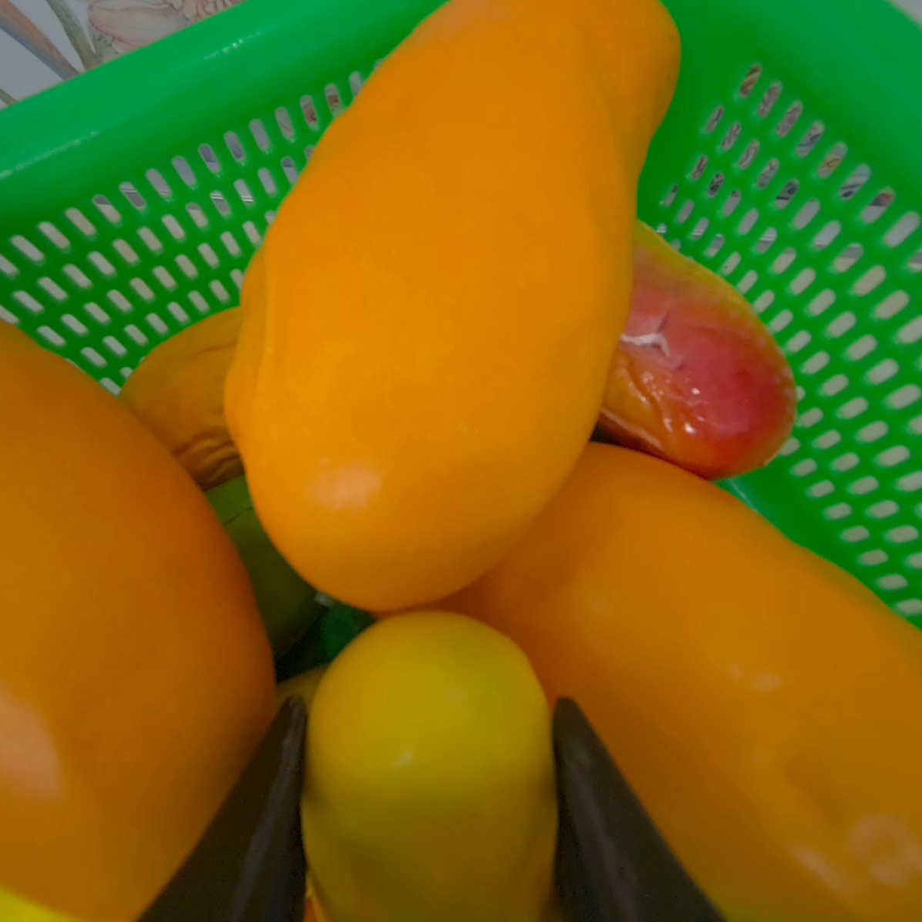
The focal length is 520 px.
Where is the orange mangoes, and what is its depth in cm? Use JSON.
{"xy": [442, 320], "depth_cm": 7.9}
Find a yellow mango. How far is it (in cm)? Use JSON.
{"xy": [428, 767], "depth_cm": 6.4}
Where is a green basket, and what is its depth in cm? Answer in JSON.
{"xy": [881, 95], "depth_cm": 10.9}
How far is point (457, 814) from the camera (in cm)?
6.3
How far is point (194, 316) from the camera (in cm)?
16.5
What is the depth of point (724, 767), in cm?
8.9
